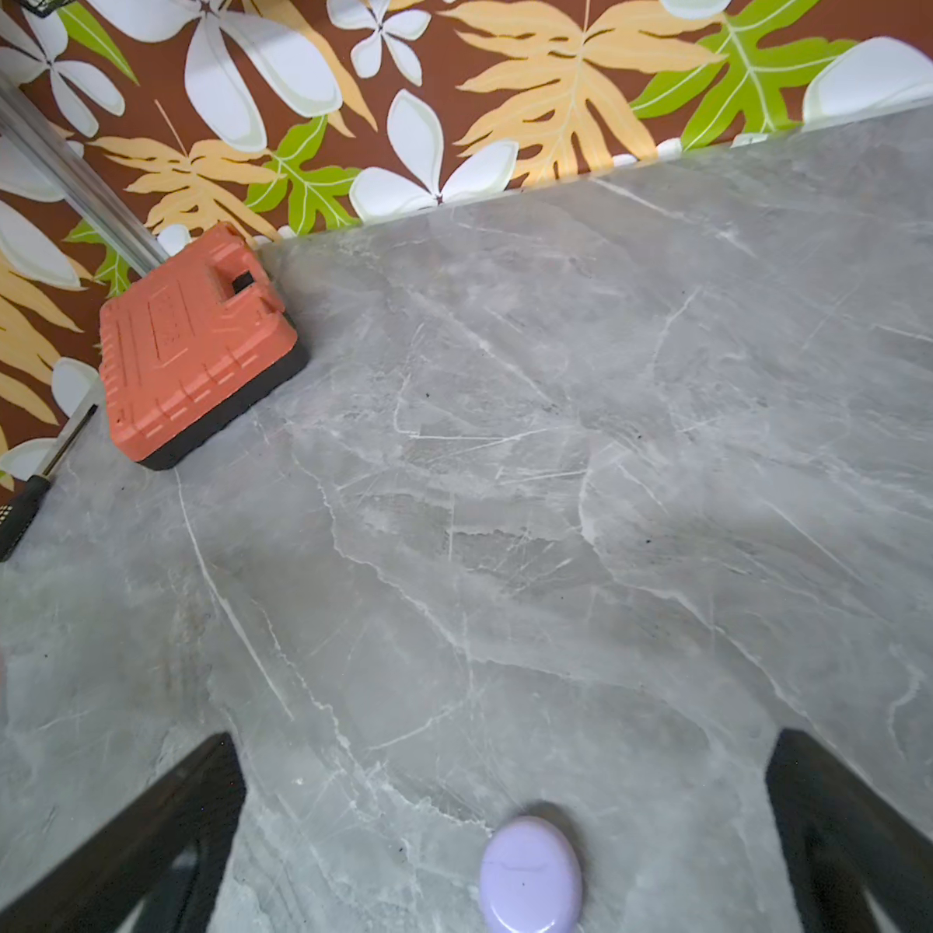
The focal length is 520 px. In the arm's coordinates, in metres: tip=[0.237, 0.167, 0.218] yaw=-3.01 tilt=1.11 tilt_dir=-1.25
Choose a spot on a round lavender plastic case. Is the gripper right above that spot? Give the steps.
Round lavender plastic case: pixel (527, 876)
Spot straight below the gripper: (643, 828)
Offset right in the image ≈ -0.053 m
Offset up in the image ≈ -0.018 m
Image right, in the arm's axes = (cos(yaw), sin(yaw)) = (cos(-3.01), sin(-3.01)) = (-0.991, -0.131)
Image up, in the arm's axes = (-sin(yaw), cos(yaw)) = (0.131, -0.991)
Move = offset right * image right + offset up * image up = -0.053 * (-0.991, -0.131) + (-0.018) * (0.131, -0.991) = (0.050, 0.025) m
Goal = tip + move = (0.237, 0.167) + (0.050, 0.025) = (0.287, 0.192) m
Distance to move = sqrt(0.050^2 + 0.025^2) = 0.056 m
Lined up (within 0.02 m)? 0.056 >= 0.02, so no
